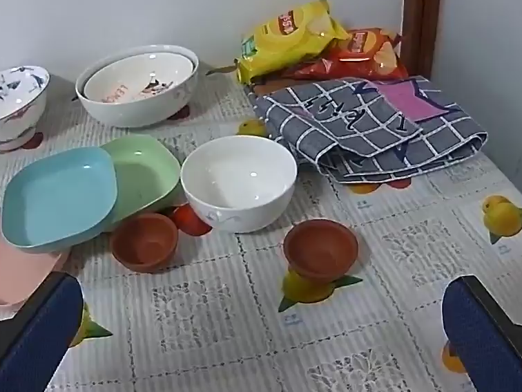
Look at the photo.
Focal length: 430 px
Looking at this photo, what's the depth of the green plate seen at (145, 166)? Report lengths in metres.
The camera is 0.550 m from the green plate seen at (145, 166).
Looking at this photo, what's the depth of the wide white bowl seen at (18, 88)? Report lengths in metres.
The camera is 0.654 m from the wide white bowl seen at (18, 88).
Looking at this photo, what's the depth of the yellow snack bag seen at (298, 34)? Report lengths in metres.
The camera is 0.640 m from the yellow snack bag seen at (298, 34).
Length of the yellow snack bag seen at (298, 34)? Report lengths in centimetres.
I'd guess 16.6 cm.
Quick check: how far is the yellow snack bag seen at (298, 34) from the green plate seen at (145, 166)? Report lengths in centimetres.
I get 30.5 cm.
